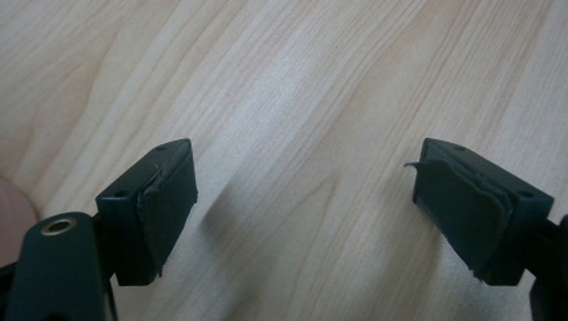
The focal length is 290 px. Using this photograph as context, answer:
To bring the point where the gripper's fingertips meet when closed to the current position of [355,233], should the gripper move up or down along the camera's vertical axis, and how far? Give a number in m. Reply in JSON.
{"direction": "down", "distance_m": 0.023}

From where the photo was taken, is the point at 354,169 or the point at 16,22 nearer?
the point at 354,169

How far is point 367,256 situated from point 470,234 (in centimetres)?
3.6

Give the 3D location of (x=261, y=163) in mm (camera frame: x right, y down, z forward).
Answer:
(-9, 1, 113)

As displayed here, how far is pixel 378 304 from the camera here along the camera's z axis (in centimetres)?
9.2

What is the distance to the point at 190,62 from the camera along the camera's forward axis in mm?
137

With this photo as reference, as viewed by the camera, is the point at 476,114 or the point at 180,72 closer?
the point at 476,114

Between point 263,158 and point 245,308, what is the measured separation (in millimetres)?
53

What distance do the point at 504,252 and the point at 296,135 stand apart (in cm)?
7.5

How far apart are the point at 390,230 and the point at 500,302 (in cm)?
3.8

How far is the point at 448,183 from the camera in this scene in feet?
0.250

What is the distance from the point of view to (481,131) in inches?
4.33

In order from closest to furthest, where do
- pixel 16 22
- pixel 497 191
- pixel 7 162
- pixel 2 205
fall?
1. pixel 497 191
2. pixel 2 205
3. pixel 7 162
4. pixel 16 22

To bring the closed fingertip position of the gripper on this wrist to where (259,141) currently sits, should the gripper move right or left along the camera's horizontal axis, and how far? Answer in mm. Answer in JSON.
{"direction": "left", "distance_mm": 20}

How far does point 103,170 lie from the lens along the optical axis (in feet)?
0.392

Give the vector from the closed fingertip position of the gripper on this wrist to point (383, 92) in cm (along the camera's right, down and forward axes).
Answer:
(3.1, -3.0, 0.9)

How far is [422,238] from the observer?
0.098 metres

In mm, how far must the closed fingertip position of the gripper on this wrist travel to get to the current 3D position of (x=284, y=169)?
10

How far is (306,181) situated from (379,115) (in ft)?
0.132

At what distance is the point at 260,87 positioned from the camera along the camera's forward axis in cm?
12.7

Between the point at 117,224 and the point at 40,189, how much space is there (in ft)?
0.276

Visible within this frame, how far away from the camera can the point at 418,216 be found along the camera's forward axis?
101 mm

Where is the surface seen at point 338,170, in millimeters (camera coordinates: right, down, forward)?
(20, 4, 109)

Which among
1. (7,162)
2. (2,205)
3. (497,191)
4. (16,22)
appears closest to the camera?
(497,191)

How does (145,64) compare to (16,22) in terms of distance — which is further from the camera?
(16,22)

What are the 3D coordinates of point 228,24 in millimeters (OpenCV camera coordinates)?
(-28, -68, 143)

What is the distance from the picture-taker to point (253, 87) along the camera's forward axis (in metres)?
0.127
